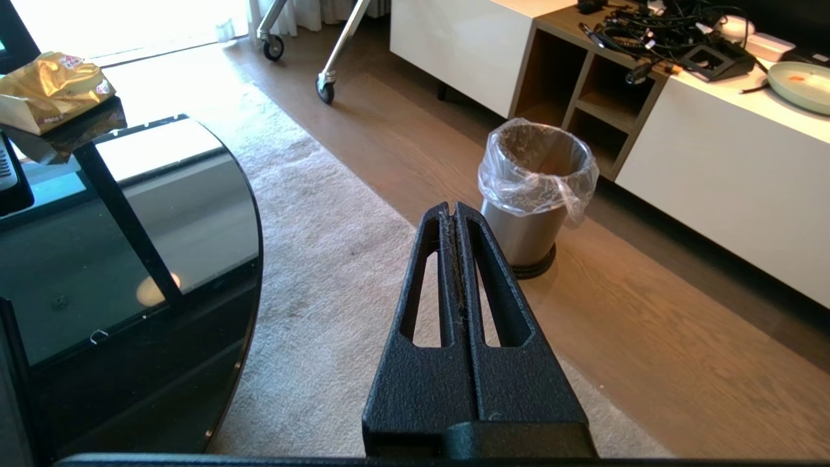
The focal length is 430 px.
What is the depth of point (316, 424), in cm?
77.7
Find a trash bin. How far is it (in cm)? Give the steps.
Pixel: (552, 183)
Endpoints: (479, 185), (582, 216)
Size in pixels = sqrt((582 - 479)^2 + (216 - 185)^2) = 108 px
Actual size: about 21.0 cm
Distance from the camera = focal length * actual size / size in pixels = 430 * 21.0 / 108 = 83.6 cm
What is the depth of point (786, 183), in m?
0.840
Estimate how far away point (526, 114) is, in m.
1.304
